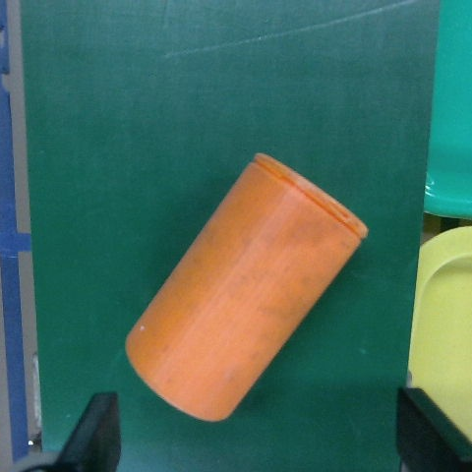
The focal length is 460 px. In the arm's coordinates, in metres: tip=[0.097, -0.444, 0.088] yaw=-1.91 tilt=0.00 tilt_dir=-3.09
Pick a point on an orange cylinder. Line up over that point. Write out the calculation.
Orange cylinder: pixel (276, 241)
Spot straight below the gripper: (250, 372)
Error right in the image ≈ 0.006 m
Error up in the image ≈ 0.058 m
Image right, in the arm's axes = (cos(yaw), sin(yaw)) = (cos(-1.91), sin(-1.91)) = (-0.333, -0.943)
Image up, in the arm's axes = (-sin(yaw), cos(yaw)) = (0.943, -0.333)
Move = error right × image right + error up × image up = 0.006 × (-0.333, -0.943) + 0.058 × (0.943, -0.333) = (0.053, -0.025) m
New position = tip + move = (0.097, -0.444) + (0.053, -0.025) = (0.150, -0.469) m
Distance to move = √(0.053² + (-0.025)²) = 0.059 m
Lined up before moving (within 0.02 m)? 0.059 ≥ 0.02, so no
